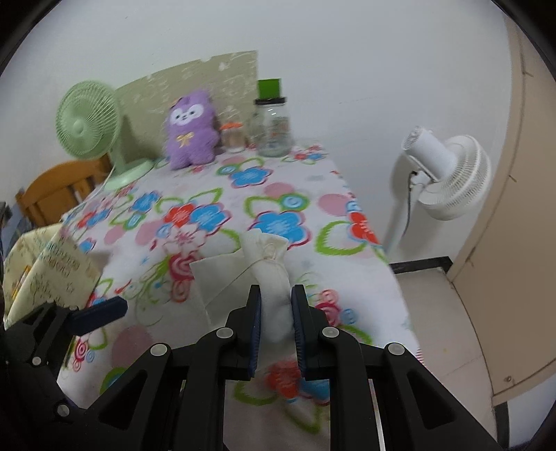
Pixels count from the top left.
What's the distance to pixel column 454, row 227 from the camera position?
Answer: about 83.0 cm
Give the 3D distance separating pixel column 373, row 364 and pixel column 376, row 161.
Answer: about 70.7 cm
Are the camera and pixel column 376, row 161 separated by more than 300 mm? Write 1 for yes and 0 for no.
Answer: 1
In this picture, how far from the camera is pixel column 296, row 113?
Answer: about 53.6 cm
